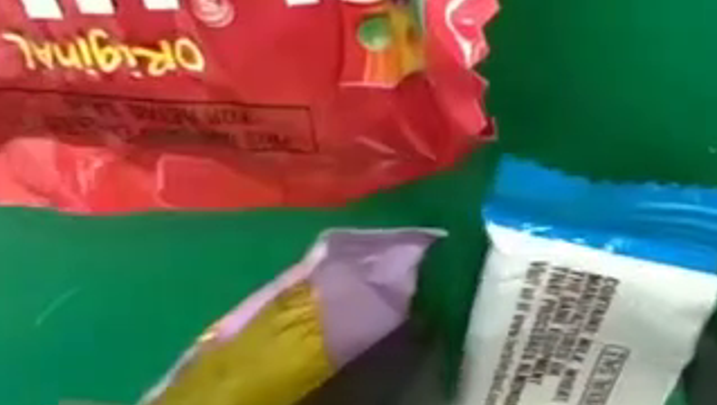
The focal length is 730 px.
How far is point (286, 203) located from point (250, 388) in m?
0.023

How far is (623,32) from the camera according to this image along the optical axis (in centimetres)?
8.0

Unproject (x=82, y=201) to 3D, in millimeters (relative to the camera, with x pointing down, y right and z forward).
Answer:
(0, -32, 96)

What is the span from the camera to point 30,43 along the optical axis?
83mm

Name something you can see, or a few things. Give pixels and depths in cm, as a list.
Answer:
- small blue-and-white bar (563, 372): 9.3 cm
- yellow packet (198, 383): 9.3 cm

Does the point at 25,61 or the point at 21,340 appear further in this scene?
the point at 21,340

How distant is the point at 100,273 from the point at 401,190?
4.5cm

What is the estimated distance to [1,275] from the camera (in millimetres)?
113

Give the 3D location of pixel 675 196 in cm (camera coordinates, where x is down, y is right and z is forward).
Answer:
(-0.1, 3.8, 8.3)

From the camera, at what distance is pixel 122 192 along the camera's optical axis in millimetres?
94

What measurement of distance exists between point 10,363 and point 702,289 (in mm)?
102

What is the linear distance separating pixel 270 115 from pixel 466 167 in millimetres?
25

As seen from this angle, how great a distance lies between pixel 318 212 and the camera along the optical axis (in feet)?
0.318

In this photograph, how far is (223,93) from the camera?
8.3 centimetres

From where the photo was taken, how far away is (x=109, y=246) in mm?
107

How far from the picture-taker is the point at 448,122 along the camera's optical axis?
0.266 feet

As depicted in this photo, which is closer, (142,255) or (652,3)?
(652,3)

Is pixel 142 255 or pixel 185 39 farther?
pixel 142 255
